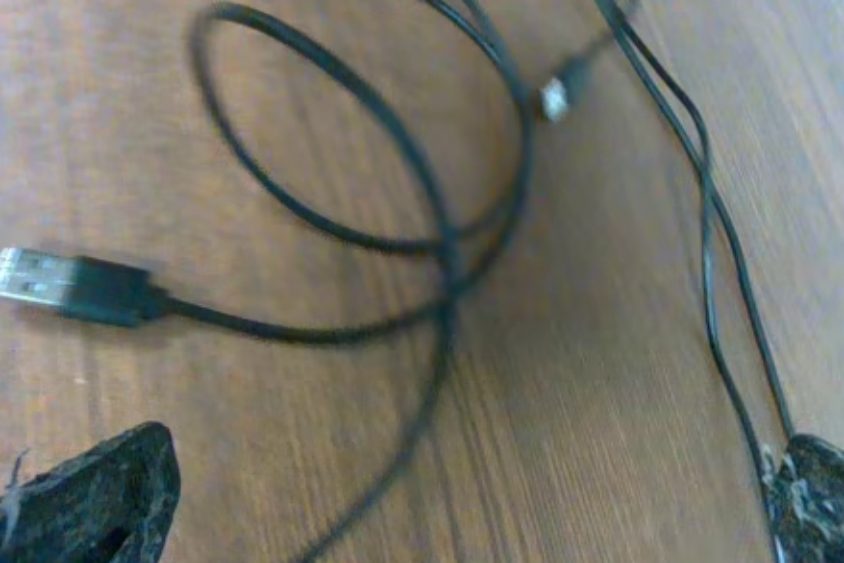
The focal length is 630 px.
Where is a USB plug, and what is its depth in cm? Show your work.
Pixel: (97, 291)
Edges: (73, 318), (85, 257)
Apparent span = sqrt((85 - 73)**2 + (318 - 257)**2) = 62 px
Physical span ~ 1.4 cm
Depth = focal length * physical span / apparent span = 630 * 1.4 / 62 = 14.2 cm
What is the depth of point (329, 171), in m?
0.19
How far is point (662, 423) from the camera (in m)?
0.22
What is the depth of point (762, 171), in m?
0.31
